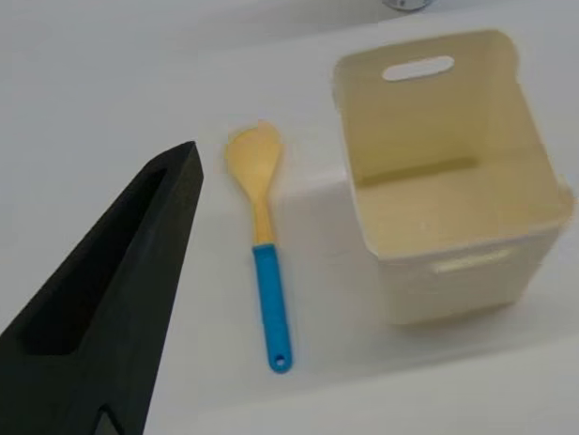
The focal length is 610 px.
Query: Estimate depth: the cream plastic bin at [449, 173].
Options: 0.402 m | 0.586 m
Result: 0.402 m
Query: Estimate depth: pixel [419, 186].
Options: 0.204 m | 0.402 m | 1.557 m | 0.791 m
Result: 0.402 m
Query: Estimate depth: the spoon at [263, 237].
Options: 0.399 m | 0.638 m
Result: 0.399 m
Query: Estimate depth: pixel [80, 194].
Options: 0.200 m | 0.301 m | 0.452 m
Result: 0.452 m
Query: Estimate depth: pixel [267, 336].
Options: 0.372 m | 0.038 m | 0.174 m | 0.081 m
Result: 0.372 m
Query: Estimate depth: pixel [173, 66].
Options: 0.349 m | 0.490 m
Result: 0.490 m
